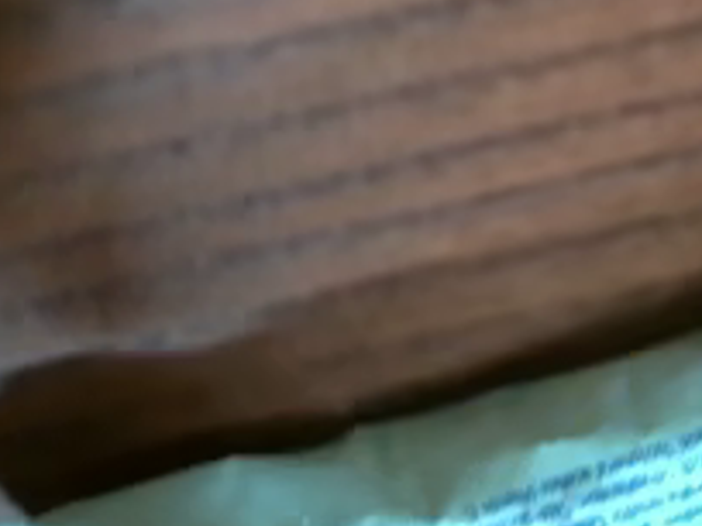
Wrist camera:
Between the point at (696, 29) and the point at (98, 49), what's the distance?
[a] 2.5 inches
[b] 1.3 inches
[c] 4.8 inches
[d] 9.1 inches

a

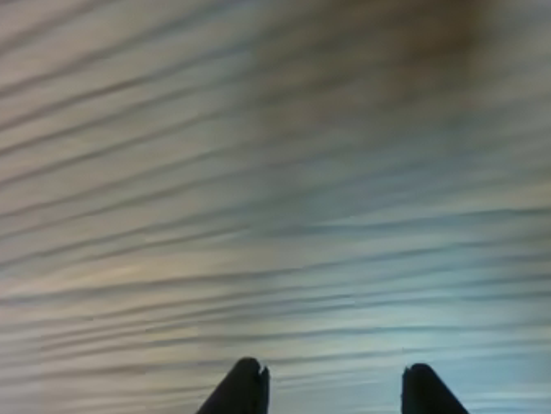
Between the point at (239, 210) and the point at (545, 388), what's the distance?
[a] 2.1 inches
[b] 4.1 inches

b

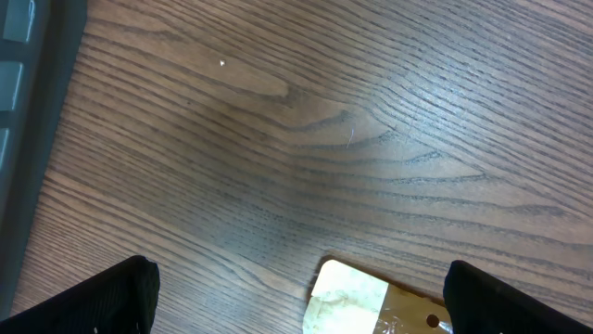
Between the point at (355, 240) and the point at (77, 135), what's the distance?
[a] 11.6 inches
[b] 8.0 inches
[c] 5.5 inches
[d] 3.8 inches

b

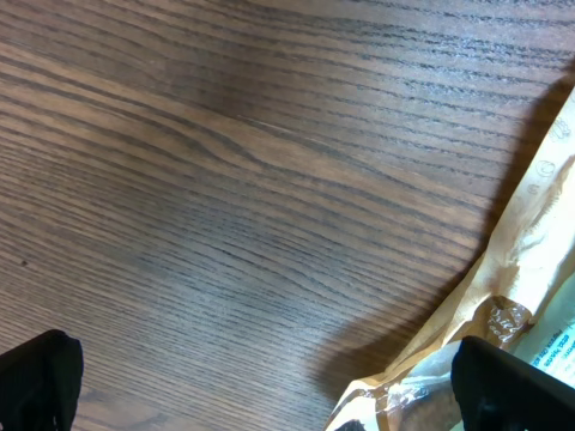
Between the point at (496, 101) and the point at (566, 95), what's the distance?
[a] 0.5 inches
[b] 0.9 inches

b

